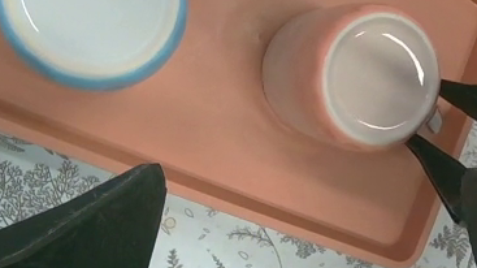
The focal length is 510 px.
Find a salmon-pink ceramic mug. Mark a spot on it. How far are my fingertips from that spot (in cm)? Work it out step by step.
Where the fingertips would meet: at (311, 179), depth ~ 14.9 cm
Salmon-pink ceramic mug: at (350, 73), depth ~ 27.5 cm
Ahead = object depth - fingertip depth = 27.5 - 14.9 = 12.6 cm
Right of the fingertips ~ 2.0 cm
Down from the fingertips ~ -4.2 cm
Distance = sqrt(ahead**2 + right**2 + down**2) = sqrt(12.6**2 + 2.0**2 + (-4.2)**2) = 13.4 cm
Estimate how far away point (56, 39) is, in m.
0.215
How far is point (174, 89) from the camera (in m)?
0.325
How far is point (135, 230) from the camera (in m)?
0.129
